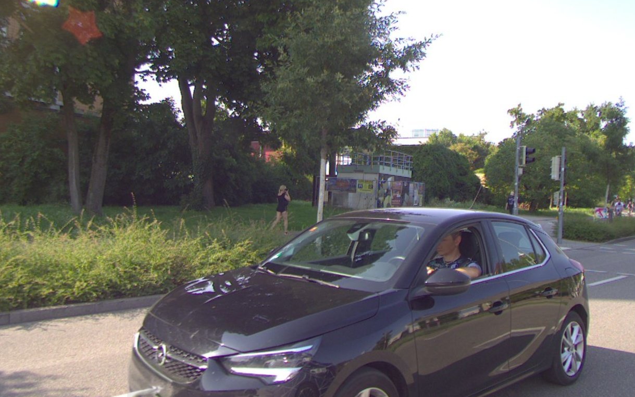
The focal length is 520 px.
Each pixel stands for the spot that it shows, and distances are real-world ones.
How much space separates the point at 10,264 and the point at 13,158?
59.5 feet

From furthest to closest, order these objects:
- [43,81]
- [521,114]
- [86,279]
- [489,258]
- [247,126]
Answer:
[521,114] → [247,126] → [43,81] → [86,279] → [489,258]

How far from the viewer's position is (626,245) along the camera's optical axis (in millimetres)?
19189

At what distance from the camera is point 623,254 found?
15651 millimetres

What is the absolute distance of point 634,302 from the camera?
799 centimetres

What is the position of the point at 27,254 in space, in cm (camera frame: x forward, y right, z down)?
(661, -381, 71)

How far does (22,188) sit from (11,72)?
38.2ft

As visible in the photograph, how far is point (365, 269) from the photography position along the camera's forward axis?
4.89 metres

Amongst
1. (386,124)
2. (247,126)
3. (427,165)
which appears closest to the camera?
(386,124)

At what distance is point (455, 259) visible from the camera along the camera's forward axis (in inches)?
168

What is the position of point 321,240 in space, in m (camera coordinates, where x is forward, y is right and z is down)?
(4.38, 0.03, 0.34)

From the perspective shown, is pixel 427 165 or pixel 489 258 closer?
pixel 489 258

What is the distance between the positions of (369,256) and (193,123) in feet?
61.4

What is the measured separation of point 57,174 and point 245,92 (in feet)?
39.3

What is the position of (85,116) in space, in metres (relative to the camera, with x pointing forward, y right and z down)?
(26.97, -12.37, -4.20)

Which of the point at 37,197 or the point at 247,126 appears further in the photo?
the point at 37,197

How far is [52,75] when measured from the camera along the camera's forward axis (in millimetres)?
12053

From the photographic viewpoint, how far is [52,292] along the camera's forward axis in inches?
259

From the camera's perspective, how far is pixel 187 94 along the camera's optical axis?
2216cm

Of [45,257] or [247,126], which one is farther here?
[247,126]

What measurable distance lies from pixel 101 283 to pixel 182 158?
796 inches

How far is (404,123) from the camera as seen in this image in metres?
10.7

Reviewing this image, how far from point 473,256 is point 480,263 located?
16 centimetres
